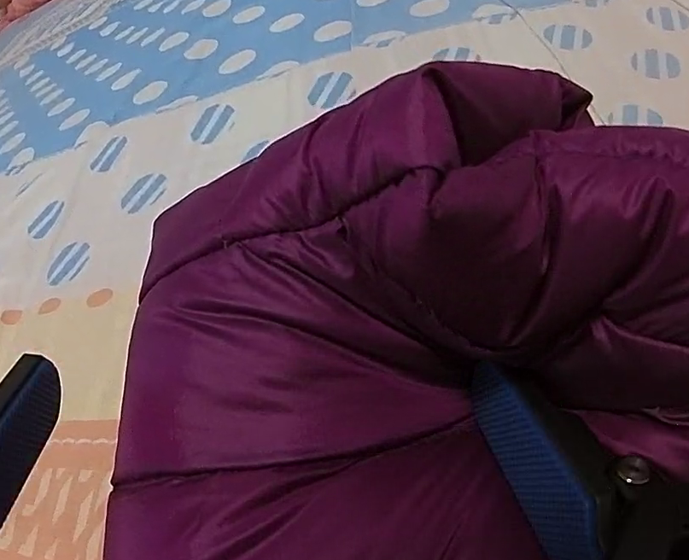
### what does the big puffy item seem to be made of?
it looks like a shiny, quilted synthetic fabric with some padding inside.

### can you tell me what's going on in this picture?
a gripper with blue pads is up against a puffy purple garment lying on a patterned bedspread or sheet.

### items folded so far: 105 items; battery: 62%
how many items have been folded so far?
105 items

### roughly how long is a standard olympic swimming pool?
an olympic swimming pool is 50 metres long.

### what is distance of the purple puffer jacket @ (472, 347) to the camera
Its depth is about 10.0 centimeters.

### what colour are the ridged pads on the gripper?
dark blue

